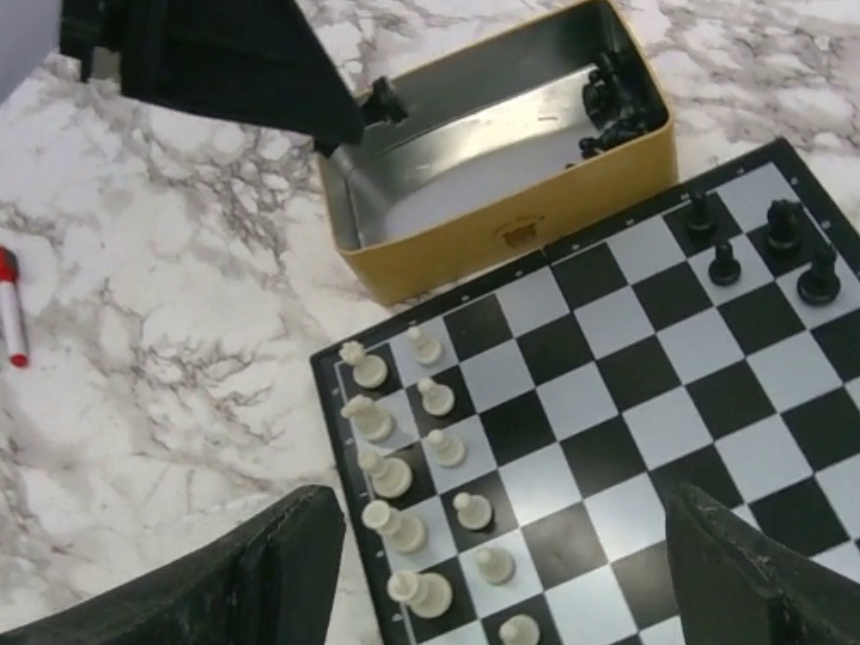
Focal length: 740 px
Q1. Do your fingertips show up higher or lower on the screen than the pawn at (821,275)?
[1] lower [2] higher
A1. 1

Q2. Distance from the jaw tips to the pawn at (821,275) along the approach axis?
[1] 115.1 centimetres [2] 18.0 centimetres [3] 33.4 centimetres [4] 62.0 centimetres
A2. 2

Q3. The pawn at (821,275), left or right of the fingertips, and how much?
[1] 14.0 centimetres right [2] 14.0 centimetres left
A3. 1

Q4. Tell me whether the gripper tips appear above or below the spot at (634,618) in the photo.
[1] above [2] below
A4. 1

